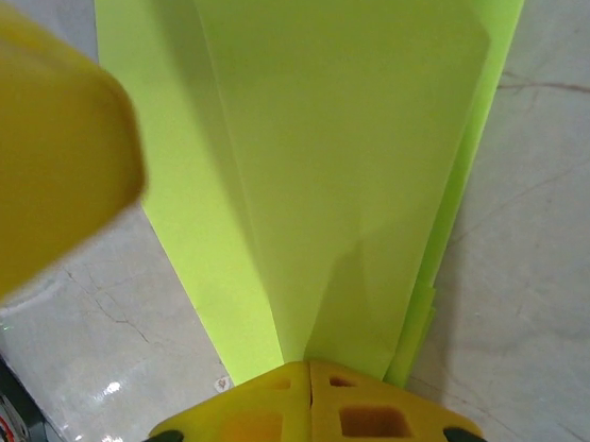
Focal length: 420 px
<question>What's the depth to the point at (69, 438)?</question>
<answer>25.5 centimetres.</answer>
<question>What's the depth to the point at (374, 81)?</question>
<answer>6.0 centimetres.</answer>
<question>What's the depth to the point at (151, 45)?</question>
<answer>9.1 centimetres.</answer>
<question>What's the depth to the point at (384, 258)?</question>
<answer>7.0 centimetres.</answer>
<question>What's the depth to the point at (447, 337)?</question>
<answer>6.9 centimetres.</answer>
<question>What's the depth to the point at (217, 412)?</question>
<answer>6.9 centimetres.</answer>
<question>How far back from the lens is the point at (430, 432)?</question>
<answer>6.1 centimetres.</answer>
